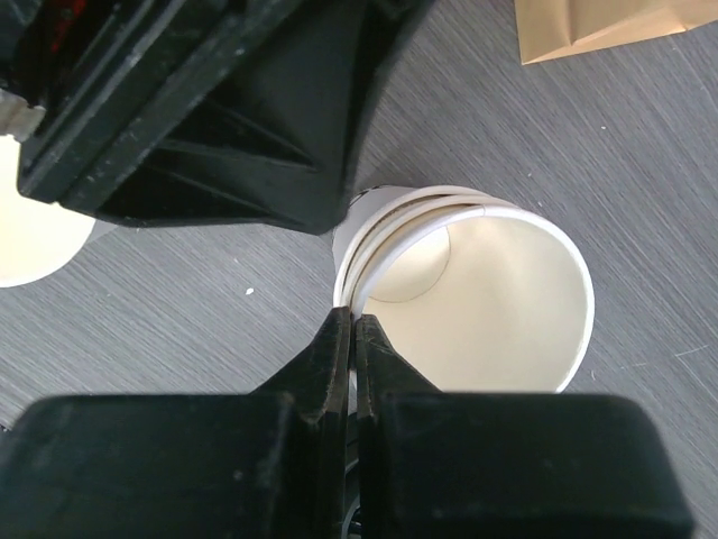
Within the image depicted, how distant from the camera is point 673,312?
33.1 cm

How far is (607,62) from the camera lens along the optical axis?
281 millimetres

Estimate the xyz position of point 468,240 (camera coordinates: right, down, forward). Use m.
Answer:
(0.053, -0.014, 0.215)

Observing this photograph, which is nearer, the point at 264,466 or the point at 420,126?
the point at 264,466

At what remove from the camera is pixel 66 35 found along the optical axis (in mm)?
67

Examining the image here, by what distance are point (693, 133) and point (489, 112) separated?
0.146 meters

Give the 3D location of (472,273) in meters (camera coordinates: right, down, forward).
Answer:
(0.054, 0.002, 0.212)

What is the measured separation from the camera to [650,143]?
0.297 m

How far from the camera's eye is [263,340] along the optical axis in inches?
12.02

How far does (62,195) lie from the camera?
0.072 m

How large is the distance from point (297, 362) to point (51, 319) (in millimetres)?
272

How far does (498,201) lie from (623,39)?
202mm

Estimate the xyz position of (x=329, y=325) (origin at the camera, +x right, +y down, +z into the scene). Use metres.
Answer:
(-0.009, 0.016, 0.124)

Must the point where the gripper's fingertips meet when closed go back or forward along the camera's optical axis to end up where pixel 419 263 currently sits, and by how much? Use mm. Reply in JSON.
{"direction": "forward", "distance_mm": 88}

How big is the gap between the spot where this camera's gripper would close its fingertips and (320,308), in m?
0.157

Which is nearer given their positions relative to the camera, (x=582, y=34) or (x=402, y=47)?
(x=402, y=47)

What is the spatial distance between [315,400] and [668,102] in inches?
13.09

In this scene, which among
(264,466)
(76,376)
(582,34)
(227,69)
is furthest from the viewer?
(76,376)

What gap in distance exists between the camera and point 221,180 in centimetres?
10.3

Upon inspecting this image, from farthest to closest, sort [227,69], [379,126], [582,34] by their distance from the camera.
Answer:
[379,126] → [582,34] → [227,69]

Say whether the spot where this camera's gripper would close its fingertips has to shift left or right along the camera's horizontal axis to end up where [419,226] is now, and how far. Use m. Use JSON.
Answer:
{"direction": "right", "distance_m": 0.021}

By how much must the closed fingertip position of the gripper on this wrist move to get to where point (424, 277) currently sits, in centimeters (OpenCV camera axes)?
(3.8, -1.3, 9.0)

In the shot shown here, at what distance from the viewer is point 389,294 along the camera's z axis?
0.243m

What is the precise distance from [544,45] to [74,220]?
25.3 cm

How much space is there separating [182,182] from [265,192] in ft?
0.070

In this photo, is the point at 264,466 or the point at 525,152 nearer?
the point at 264,466

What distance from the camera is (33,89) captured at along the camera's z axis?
0.065 m
